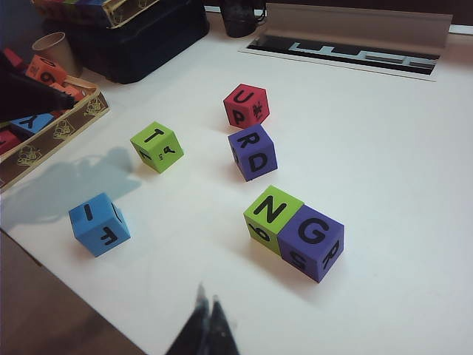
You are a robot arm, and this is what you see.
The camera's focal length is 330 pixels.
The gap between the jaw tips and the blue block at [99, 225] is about three hundred sixty-six millimetres.
